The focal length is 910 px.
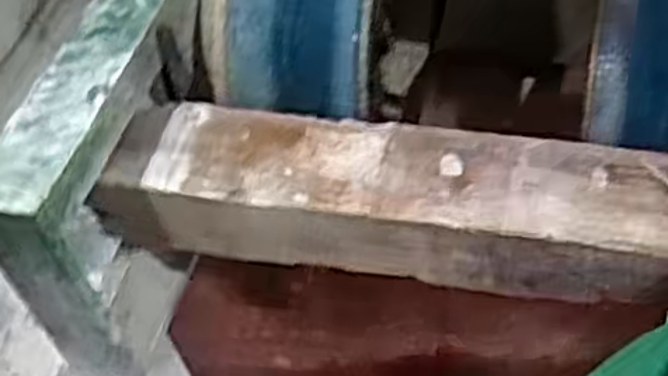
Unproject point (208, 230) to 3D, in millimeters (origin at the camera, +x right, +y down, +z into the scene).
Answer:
(-102, 36, 771)

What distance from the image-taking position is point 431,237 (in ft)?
2.31

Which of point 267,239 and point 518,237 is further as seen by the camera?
point 267,239

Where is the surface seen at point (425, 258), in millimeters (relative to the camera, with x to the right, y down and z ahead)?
(74, 57, 728)

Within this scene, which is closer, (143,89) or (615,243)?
(615,243)

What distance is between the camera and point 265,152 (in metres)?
0.76

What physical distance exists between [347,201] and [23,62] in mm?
1414

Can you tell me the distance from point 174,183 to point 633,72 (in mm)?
373

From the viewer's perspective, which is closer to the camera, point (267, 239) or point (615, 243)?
point (615, 243)

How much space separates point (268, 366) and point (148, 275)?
358 millimetres

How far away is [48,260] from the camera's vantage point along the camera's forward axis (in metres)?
0.68

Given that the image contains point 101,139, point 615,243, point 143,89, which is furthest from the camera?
point 143,89

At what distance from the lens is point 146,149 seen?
2.505 feet

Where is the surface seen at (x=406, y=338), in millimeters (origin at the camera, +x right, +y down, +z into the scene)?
(90, 188, 1127)

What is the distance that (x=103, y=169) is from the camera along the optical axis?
0.75 metres

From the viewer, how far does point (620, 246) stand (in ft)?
2.15

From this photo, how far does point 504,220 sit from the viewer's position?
674mm

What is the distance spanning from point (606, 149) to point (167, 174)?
0.35 metres

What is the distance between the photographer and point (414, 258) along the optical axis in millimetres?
734

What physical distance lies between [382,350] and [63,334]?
47.0 centimetres

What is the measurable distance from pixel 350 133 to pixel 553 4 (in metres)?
0.89

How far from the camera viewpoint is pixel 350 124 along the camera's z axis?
759mm

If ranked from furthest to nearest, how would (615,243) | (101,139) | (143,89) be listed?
(143,89) > (101,139) > (615,243)
